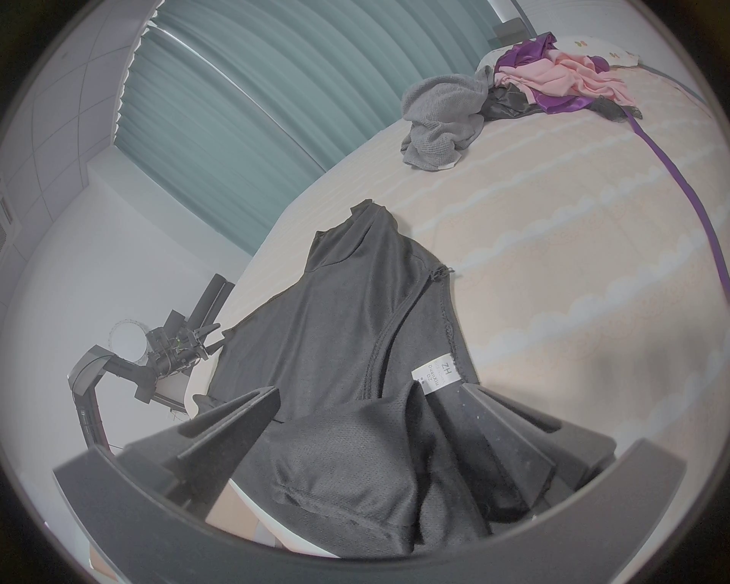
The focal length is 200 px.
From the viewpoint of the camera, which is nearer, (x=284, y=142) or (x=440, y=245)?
(x=440, y=245)

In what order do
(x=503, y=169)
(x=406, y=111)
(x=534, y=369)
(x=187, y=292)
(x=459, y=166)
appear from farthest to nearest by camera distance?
(x=187, y=292) → (x=406, y=111) → (x=459, y=166) → (x=503, y=169) → (x=534, y=369)

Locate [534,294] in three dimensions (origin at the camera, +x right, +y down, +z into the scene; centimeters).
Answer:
(11.3, 0.2, 10.6)

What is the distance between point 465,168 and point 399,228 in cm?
13.0

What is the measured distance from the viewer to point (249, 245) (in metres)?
2.419

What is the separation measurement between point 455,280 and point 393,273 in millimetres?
60

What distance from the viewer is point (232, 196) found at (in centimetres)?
179.4

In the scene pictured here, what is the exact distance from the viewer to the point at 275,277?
0.488 meters

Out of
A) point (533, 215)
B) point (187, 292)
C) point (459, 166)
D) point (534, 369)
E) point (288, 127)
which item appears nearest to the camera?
point (534, 369)

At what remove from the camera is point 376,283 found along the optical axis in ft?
0.642

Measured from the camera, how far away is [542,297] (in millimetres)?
101

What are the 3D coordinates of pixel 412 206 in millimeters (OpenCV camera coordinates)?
(66, -117, 252)

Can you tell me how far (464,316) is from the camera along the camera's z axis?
13.4 centimetres

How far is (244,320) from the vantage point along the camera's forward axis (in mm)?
453

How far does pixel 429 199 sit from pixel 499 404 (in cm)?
24.1

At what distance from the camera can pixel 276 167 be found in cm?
150.6

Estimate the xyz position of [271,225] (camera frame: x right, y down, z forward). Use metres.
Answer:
(-1.077, -0.771, 2.096)

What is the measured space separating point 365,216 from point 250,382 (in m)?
0.311

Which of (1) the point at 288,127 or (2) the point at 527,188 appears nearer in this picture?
(2) the point at 527,188

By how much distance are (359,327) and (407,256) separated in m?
0.083

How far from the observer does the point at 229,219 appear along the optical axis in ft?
6.775

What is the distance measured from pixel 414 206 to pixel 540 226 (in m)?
0.159

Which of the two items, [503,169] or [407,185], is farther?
[407,185]
